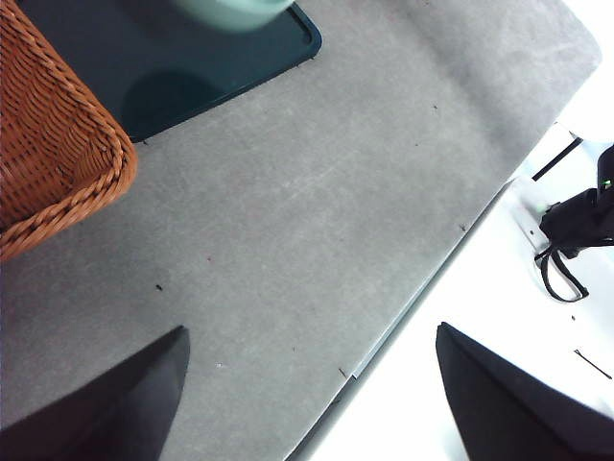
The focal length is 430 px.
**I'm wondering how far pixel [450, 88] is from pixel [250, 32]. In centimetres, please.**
26.7

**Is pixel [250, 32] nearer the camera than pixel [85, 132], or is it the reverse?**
pixel [85, 132]

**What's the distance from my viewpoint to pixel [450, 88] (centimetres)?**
56.3

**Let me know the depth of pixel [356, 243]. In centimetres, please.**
40.8

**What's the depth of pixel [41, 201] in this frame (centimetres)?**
30.1

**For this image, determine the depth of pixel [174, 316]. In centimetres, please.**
31.7

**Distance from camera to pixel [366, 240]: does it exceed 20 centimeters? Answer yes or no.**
Yes.

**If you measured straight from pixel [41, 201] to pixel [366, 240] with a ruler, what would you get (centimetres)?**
26.4

